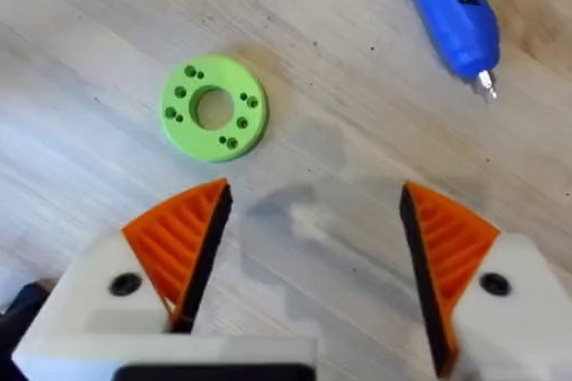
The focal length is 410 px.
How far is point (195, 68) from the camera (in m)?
0.34
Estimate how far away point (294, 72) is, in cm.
35.7
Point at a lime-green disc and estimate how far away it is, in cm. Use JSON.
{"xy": [212, 72], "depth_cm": 33.9}
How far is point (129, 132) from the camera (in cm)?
35.9
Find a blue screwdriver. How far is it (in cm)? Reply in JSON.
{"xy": [458, 17], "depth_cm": 31.4}
